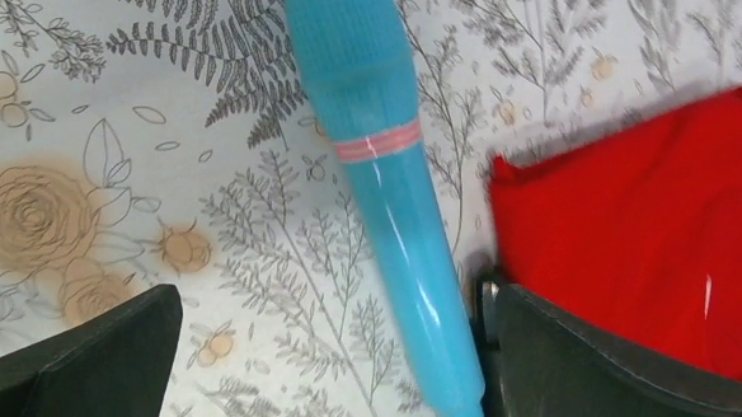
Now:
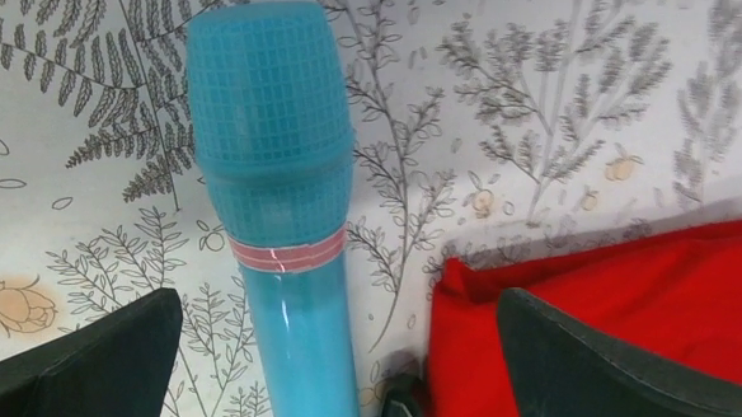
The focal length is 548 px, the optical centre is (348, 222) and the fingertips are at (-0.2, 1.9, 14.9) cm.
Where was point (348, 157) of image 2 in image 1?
[409, 60]
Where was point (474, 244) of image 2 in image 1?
[509, 147]
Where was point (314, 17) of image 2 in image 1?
out of view
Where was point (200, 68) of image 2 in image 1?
[297, 11]
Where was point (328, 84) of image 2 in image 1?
[387, 3]
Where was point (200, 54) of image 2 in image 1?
[296, 1]
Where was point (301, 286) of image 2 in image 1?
[396, 165]
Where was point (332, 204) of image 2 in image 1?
[406, 95]
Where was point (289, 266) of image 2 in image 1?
[382, 150]
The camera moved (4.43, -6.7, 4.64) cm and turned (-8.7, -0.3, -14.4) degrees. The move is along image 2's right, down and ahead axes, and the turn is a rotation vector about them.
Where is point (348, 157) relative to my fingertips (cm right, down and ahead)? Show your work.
In image 1: (409, 60)
Lens distortion: small
Without the rotation = (409, 60) rotated by (8.7, 0.3, 14.4) degrees = (467, -12)
Parallax in y = -12 − 157 = -169 px
Pixels from centre = -12 − 222 = -234 px
Depth = (focal length × move down − pixels from centre × move ahead) ÷ parallax = (548 × (-6.7) − (-234) × 4.64) ÷ (-169) = (-3671.6 − (-1085.76)) ÷ (-169) = -2585.84 ÷ (-169) = 15.3 cm
Right of the camera = (x − centre x) × depth ÷ focal length = (348 − 348) × 15.3 ÷ 548 = 0.0 cm
Down from the camera = (y − centre y) × depth ÷ focal length = (157 − 222) × 15.3 ÷ 548 = -1.8 cm
From the fingertips = (right, down, depth) − fingertips = (0.0, -1.8, 15.3) − (-0.2, 1.9, 14.9) = (0.2, -3.7, 0.4) cm
Is that point where the fingertips would close? no
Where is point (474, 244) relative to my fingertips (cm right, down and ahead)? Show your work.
In image 1: (509, 147)
Lens distortion: small
Without the rotation = (509, 147) rotated by (8.7, 0.3, 14.4) degrees = (541, 105)
Parallax in y = 105 − 244 = -139 px
Pixels from centre = 105 − 222 = -117 px
Depth = (focal length × move down − pixels from centre × move ahead) ÷ parallax = (548 × (-6.7) − (-117) × 4.64) ÷ (-139) = (-3671.6 − (-542.88)) ÷ (-139) = -3128.72 ÷ (-139) = 22.5 cm
Right of the camera = (x − centre x) × depth ÷ focal length = (474 − 348) × 22.5 ÷ 548 = 5.2 cm
Down from the camera = (y − centre y) × depth ÷ focal length = (244 − 222) × 22.5 ÷ 548 = 0.9 cm
From the fingertips = (right, down, depth) − fingertips = (5.2, 0.9, 22.5) − (-0.2, 1.9, 14.9) = (5.4, -1.0, 7.6) cm
Is that point where the fingertips would close? no
